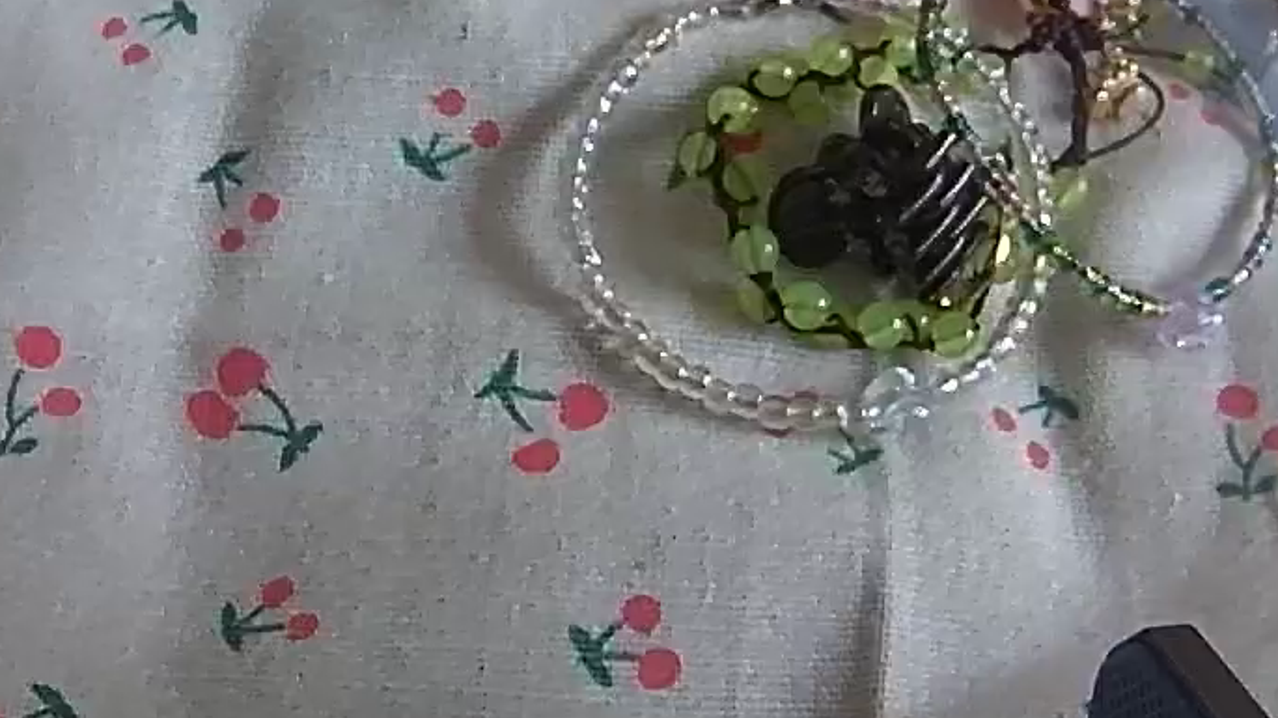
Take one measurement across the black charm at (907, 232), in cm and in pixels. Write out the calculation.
True span ≈ 2.6 cm
Opposite edges: (818, 155), (973, 289)
Apparent span = sqrt((973 - 818)^2 + (289 - 155)^2) = 205 px
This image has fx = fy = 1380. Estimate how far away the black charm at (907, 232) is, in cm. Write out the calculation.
Depth = focal length * true span / apparent span = 1380 * 2.6 / 205 = 17.5 cm
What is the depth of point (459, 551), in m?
0.154
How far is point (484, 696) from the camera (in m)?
0.144
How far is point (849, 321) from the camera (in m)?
0.165
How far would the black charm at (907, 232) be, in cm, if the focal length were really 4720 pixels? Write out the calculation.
Depth = focal length * true span / apparent span = 4720 * 2.6 / 205 = 59.9 cm
